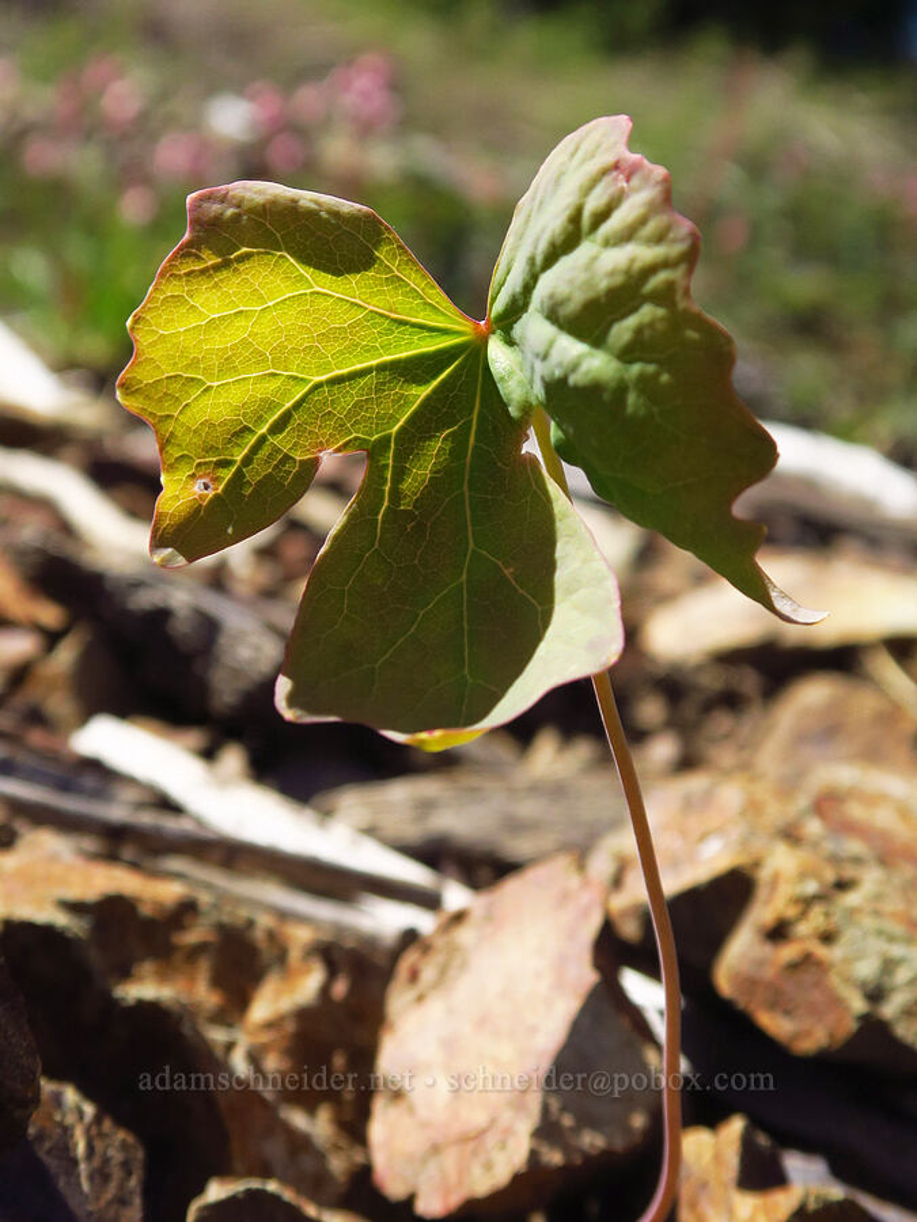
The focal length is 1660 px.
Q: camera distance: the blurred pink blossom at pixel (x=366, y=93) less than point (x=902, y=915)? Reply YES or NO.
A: NO
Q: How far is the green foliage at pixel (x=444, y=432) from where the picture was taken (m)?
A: 0.13
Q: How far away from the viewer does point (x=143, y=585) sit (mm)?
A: 223
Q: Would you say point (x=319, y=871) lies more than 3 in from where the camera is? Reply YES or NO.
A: YES
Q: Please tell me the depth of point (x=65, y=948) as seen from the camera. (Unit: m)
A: 0.15
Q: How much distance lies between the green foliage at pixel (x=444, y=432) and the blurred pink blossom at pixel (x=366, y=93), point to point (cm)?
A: 39
